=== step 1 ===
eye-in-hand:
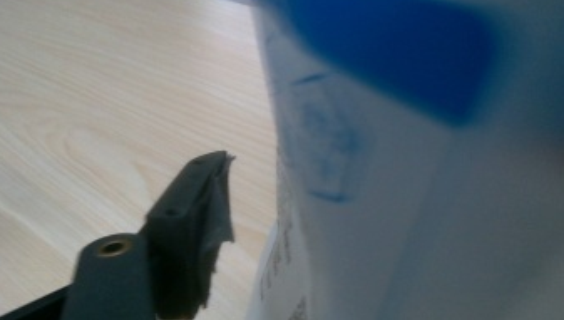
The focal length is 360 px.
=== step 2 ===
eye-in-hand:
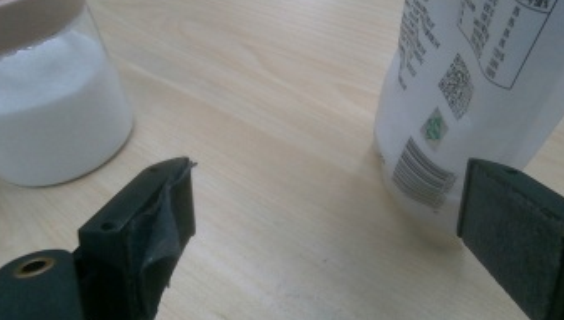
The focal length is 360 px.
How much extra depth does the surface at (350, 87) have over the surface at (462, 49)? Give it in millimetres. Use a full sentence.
The distance from the camera to the surface at (350, 87) exceeds that to the surface at (462, 49) by 125 mm.

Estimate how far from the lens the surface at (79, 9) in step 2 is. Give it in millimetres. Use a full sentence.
The scene depth at the surface at (79, 9) in step 2 is 163 mm.

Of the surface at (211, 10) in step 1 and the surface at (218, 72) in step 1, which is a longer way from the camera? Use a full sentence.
Of the surface at (211, 10) in step 1 and the surface at (218, 72) in step 1, the one with the larger depth is the surface at (211, 10) in step 1.

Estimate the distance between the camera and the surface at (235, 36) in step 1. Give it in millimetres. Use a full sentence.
Looking through the camera, the surface at (235, 36) in step 1 is about 437 mm away.

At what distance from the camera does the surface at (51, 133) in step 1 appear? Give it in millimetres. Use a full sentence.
The distance from the camera to the surface at (51, 133) in step 1 comes out to 279 mm.

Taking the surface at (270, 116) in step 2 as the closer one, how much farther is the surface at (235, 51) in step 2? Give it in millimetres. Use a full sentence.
The range offset of the surface at (235, 51) in step 2 beyond the surface at (270, 116) in step 2 is 54 mm.

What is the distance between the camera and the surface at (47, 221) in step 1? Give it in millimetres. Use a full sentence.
The scene depth at the surface at (47, 221) in step 1 is 212 mm.

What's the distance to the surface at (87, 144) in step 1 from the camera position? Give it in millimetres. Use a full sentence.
From where the picture was taken, the surface at (87, 144) in step 1 is about 268 mm away.

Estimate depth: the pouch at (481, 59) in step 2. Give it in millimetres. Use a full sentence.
Judging by eye, the pouch at (481, 59) in step 2 is 109 mm from the camera.

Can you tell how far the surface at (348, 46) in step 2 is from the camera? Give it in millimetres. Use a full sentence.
The surface at (348, 46) in step 2 lies at roughly 282 mm from the camera.

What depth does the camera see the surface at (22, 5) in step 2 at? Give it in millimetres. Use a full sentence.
The surface at (22, 5) in step 2 has a depth from the camera of 138 mm.

